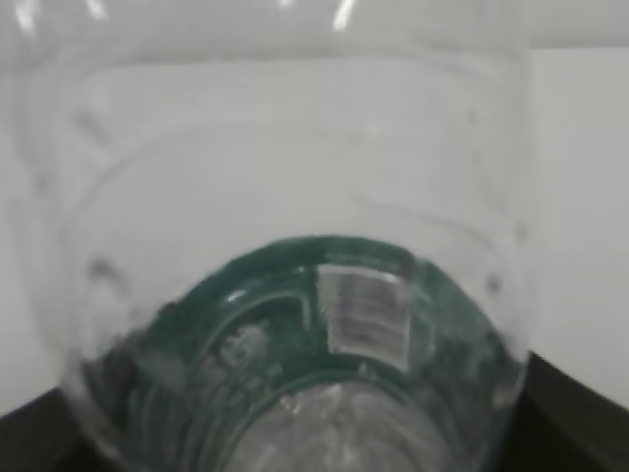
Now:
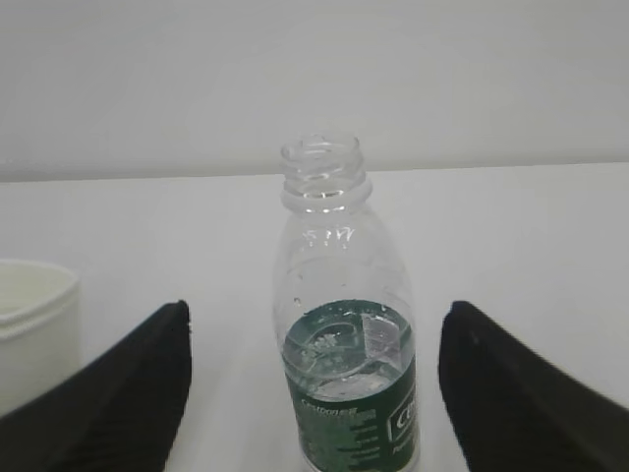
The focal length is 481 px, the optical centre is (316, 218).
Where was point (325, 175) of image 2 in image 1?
out of view
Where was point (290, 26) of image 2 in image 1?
out of view
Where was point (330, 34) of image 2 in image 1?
out of view
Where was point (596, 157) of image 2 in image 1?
out of view
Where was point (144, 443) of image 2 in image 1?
on the gripper
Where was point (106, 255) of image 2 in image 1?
out of view
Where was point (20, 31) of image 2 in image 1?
out of view
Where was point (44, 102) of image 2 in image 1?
out of view
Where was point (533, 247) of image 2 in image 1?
[596, 153]
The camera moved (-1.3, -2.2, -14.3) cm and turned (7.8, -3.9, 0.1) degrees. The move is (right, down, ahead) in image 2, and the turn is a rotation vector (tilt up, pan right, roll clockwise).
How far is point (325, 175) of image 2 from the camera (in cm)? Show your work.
In image 1: out of view, so can't triangulate
Depth ≈ 16.2 cm
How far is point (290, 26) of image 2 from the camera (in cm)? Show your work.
In image 1: out of view, so can't triangulate
Depth ≈ 46.1 cm
